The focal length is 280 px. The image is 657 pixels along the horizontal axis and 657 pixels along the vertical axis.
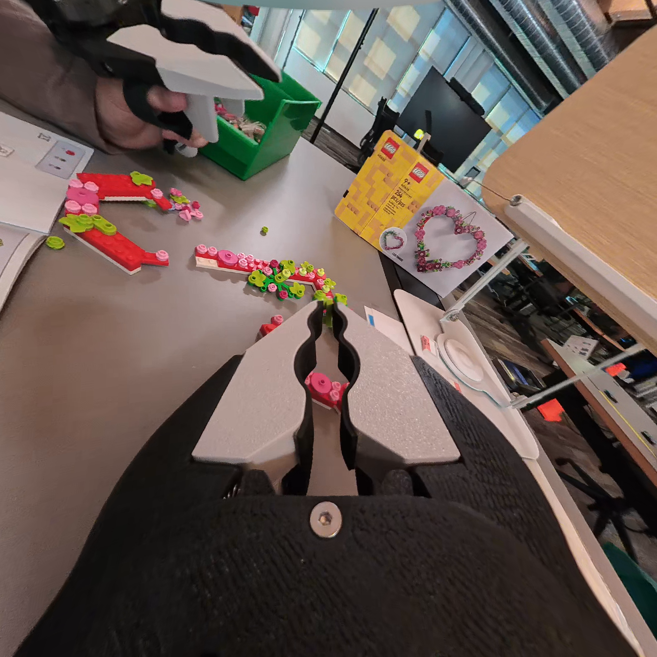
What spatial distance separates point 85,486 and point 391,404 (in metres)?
0.125

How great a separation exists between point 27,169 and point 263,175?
276 mm

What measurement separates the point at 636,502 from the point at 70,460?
164.6cm

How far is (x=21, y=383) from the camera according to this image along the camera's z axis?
117 mm

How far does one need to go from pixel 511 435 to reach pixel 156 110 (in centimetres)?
44.2

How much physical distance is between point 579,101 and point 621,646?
43.7cm

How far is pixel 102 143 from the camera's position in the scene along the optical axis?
0.786 ft

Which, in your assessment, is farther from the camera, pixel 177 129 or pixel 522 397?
pixel 522 397

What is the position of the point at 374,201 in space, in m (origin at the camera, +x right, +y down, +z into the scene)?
(0.072, -0.197, 0.429)

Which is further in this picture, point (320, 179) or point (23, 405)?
point (320, 179)

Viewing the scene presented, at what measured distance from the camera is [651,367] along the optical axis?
13.922 feet

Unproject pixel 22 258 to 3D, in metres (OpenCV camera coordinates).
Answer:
(-0.155, -0.036, 0.139)

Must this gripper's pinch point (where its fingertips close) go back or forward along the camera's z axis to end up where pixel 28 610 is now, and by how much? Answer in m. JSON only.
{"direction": "back", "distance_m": 0.068}

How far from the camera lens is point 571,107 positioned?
0.291 metres

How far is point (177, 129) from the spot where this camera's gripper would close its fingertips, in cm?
19.6

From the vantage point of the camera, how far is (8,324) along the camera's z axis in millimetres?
128

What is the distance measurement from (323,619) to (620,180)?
0.388 m

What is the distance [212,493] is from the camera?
0.190 ft

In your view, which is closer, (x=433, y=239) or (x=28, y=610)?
(x=28, y=610)

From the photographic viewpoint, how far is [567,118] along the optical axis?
0.957ft

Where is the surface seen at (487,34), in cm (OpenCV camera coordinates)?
(260.8, -482.1, 451.3)

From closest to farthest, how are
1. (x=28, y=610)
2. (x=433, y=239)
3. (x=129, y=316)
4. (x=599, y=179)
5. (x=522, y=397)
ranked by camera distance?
(x=28, y=610) < (x=129, y=316) < (x=599, y=179) < (x=522, y=397) < (x=433, y=239)

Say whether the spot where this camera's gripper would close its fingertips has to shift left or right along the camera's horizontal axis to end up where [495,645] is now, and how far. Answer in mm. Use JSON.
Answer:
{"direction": "right", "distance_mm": 23}

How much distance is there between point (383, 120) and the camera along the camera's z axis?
10.057 feet

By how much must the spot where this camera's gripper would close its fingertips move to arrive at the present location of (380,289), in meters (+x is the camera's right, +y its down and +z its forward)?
(0.071, -0.040, 0.224)

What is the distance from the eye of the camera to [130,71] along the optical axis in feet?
0.571

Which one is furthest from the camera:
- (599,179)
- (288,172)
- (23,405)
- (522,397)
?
(288,172)
